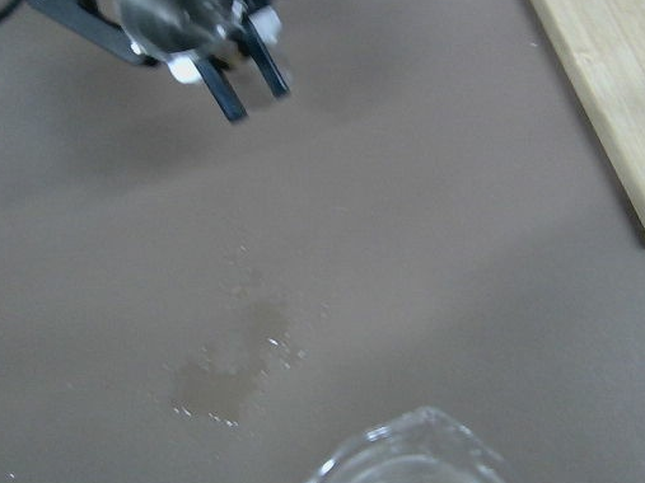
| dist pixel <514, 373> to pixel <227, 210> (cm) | 22.1 |
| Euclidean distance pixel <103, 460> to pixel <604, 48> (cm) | 43.4 |
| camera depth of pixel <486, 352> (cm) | 37.3 |
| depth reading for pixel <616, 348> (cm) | 36.5 |
